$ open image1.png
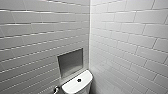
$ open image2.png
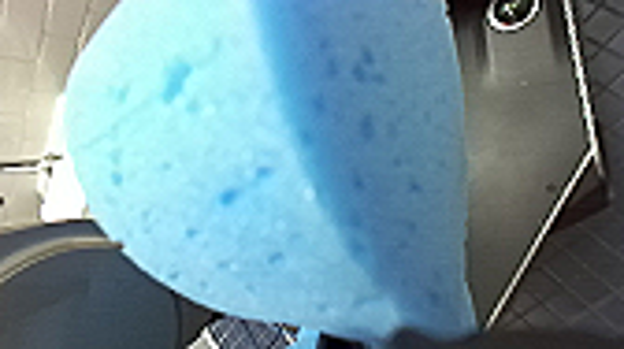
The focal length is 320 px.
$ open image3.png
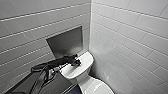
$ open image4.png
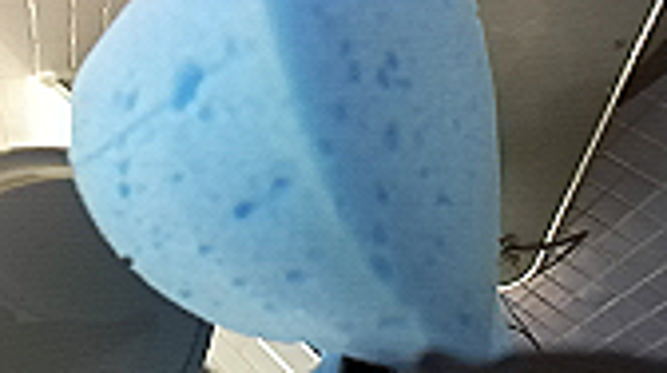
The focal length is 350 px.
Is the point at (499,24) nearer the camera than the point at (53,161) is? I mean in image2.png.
yes
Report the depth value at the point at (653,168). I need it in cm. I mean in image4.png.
approximately 60.4cm
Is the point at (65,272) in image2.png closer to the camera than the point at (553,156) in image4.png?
yes
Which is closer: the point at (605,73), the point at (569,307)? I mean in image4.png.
the point at (605,73)
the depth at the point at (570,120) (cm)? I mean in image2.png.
approximately 36.6cm
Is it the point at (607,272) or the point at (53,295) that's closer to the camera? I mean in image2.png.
the point at (53,295)
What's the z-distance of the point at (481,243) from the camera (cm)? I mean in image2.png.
approximately 41.5cm
